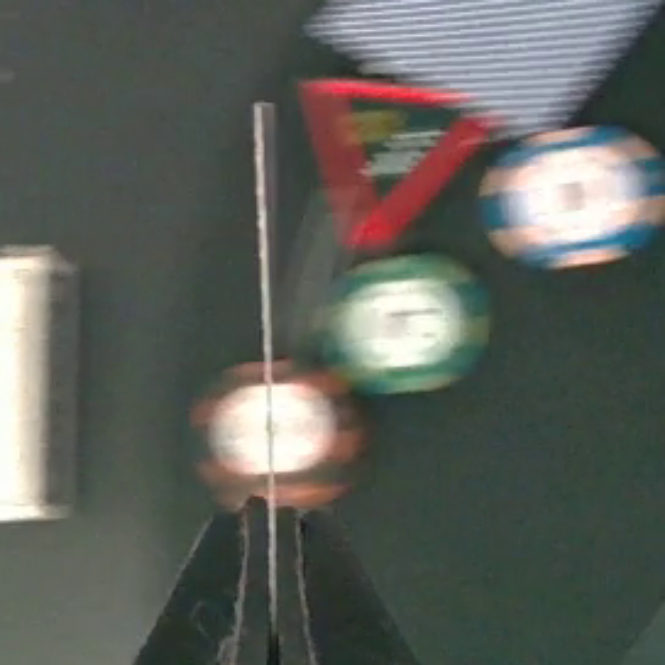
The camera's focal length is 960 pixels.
1. How wide do my fingers need to spread to hold the green chip? (Unit: mm) A rough figure will do.
Roughly 49 mm.
